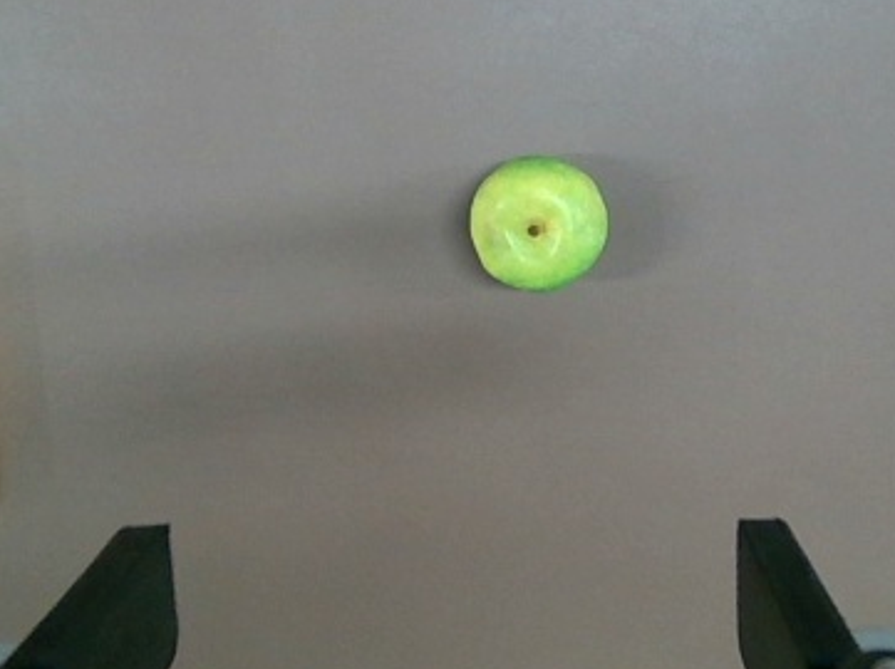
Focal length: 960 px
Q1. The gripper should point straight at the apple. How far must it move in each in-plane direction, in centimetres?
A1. 2.6 cm right and 0.2 cm up in the gripper's frame.

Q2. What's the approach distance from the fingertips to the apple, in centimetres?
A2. I'd say 39.4 cm.

